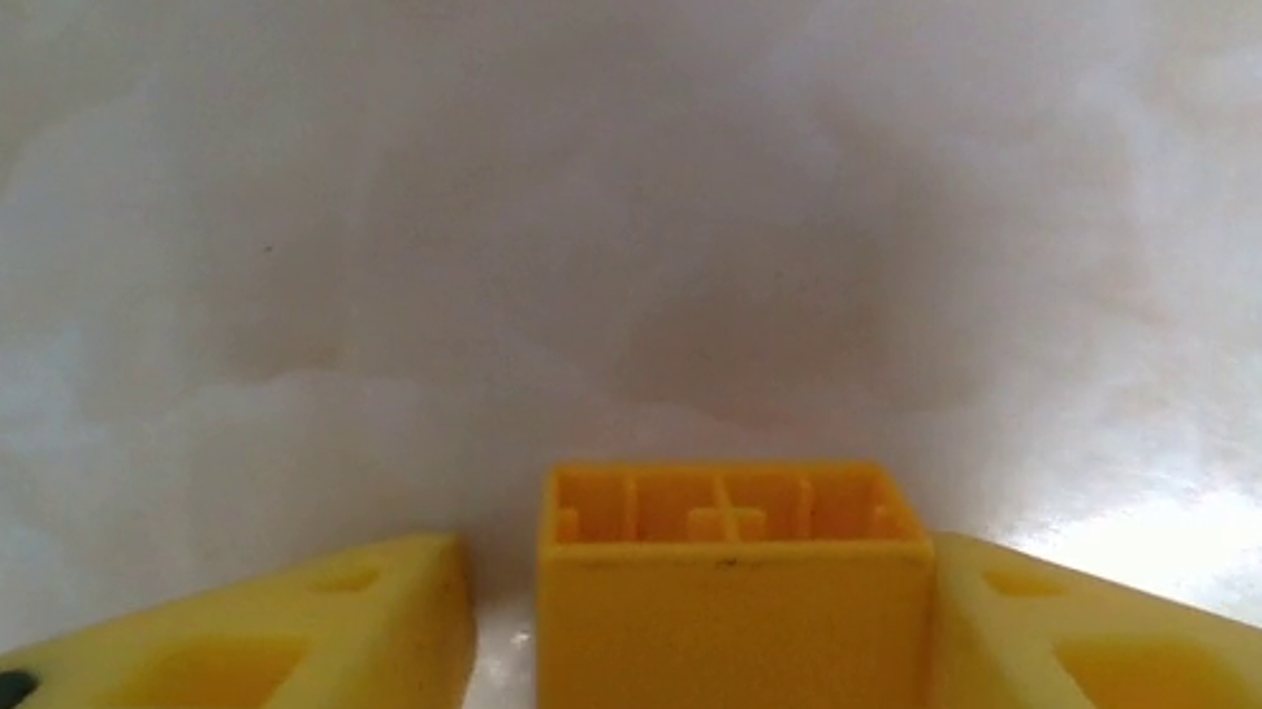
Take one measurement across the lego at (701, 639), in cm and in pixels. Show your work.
Actual span ≈ 3.1 cm
Opposite edges: (539, 639), (923, 639)
Span in the image = 923 - 539 = 384 px
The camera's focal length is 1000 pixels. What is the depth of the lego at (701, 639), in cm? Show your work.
Distance from the camera = focal length · actual span / span in the image = 1000 · 3.1 / 384 = 8.1 cm
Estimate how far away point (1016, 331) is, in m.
0.093
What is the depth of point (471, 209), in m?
0.086
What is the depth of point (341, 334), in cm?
8.8
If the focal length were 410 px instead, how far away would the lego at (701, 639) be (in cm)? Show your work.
Distance from the camera = focal length · actual span / span in the image = 410 · 3.1 / 384 = 3.3 cm
